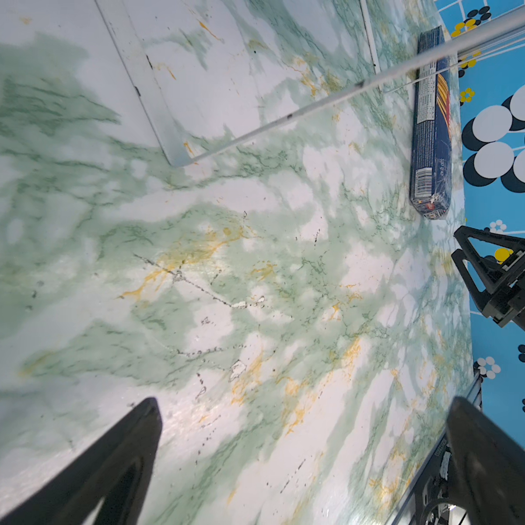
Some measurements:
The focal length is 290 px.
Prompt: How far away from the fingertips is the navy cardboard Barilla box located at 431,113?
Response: approx. 16.8 inches

